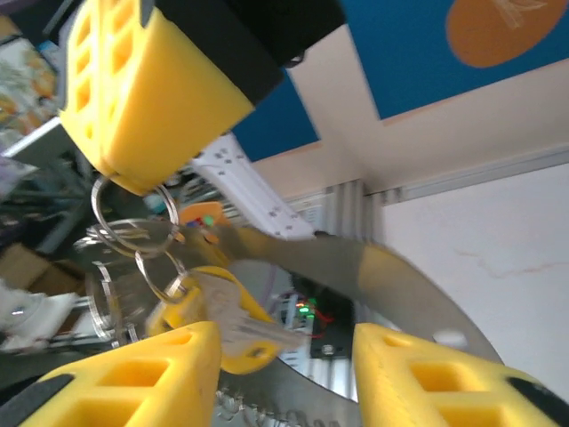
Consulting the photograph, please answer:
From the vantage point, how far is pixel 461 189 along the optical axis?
2.078ft

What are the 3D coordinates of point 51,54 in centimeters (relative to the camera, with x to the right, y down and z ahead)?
(-48.0, -32.9, 71.7)

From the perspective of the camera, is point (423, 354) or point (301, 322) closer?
point (423, 354)

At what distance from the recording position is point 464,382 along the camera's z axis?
6.7 centimetres

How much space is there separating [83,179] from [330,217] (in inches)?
137.73

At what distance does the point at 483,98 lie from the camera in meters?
0.622

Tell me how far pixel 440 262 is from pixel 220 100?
1.755ft

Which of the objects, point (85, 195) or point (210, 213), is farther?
point (85, 195)

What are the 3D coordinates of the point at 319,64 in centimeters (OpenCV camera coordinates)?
(6.6, -26.6, 62.2)

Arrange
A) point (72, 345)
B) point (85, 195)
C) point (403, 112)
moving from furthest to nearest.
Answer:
point (85, 195), point (72, 345), point (403, 112)

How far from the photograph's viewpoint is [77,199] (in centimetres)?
358.3

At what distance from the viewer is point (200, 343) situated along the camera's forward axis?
3.04 inches

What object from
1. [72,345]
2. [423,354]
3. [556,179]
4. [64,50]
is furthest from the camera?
[72,345]

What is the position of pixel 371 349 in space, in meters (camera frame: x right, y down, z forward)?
(0.020, 0.030, 0.078)

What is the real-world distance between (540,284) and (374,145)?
0.383 meters

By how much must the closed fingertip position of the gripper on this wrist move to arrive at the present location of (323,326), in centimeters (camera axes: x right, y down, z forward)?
(6.2, 14.4, 45.6)

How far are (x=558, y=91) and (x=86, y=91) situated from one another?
2.454ft

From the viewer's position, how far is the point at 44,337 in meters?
0.848

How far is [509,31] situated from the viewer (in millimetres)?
544

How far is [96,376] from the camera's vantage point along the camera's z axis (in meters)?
0.064

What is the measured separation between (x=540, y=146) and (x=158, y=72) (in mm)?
797

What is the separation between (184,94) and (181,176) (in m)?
1.262

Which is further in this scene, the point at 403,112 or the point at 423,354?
the point at 403,112

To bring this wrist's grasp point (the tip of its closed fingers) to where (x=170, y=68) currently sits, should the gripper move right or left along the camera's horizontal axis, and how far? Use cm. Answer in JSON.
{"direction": "left", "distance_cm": 2.8}

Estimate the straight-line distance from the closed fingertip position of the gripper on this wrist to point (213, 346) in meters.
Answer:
0.020

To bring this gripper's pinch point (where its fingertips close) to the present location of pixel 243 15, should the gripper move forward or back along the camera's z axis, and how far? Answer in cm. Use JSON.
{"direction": "forward", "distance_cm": 3.1}

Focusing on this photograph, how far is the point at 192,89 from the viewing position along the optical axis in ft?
0.285
